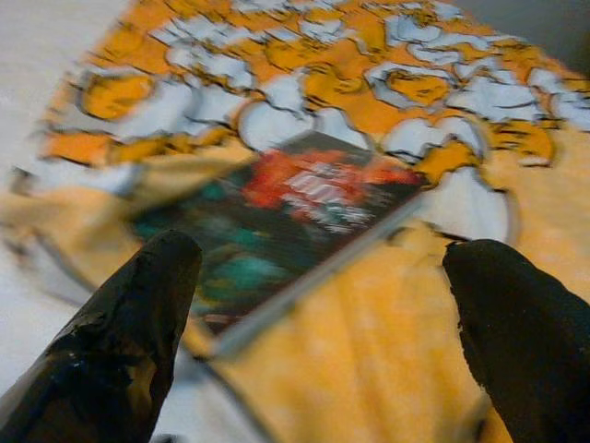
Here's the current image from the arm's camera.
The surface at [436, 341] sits 8.0 inches from the camera.
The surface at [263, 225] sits 10.3 inches from the camera.
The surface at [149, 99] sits 17.5 inches from the camera.
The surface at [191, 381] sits 8.5 inches from the camera.
